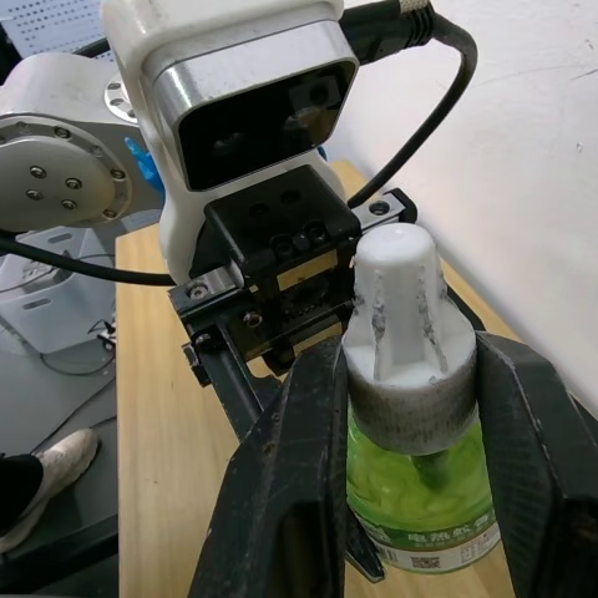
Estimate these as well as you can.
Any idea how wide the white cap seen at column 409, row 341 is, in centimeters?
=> About 2.4 cm
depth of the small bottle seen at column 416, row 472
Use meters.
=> About 0.098 m
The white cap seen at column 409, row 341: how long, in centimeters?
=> About 4.3 cm
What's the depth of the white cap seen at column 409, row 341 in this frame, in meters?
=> About 0.085 m
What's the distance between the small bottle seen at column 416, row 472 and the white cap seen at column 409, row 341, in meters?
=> About 0.031 m
